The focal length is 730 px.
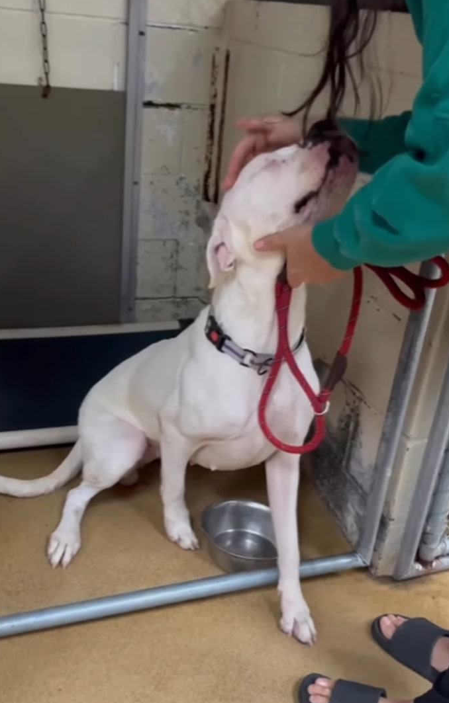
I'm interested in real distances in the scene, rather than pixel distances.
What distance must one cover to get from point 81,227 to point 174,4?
0.83 meters

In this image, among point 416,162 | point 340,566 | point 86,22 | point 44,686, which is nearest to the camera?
point 416,162

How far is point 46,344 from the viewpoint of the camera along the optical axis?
260cm

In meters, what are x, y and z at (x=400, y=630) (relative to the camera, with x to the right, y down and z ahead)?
(0.38, 0.61, 1.58)

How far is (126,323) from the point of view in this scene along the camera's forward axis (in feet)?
9.61

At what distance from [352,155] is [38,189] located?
1.57 metres

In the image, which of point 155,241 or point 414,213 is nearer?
point 414,213

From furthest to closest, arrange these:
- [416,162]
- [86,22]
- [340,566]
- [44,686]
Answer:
[86,22], [340,566], [44,686], [416,162]

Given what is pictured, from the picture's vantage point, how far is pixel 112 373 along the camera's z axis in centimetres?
189

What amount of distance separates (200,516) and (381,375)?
62 cm

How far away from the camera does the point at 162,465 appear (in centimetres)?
176

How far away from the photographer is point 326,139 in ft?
4.34

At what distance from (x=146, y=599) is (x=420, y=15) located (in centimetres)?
129

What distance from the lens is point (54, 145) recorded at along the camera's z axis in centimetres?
254

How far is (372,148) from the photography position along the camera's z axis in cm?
147

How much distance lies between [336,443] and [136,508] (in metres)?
0.59

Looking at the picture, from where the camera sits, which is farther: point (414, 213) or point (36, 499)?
point (36, 499)

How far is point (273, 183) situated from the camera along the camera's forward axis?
132cm

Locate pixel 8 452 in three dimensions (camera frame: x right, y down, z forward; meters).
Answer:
(-0.65, 0.30, 2.20)

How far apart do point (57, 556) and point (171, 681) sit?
17.4 inches

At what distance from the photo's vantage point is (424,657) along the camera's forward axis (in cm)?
150

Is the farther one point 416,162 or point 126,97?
point 126,97

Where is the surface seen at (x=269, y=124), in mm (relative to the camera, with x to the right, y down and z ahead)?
(93, -469, 1500)
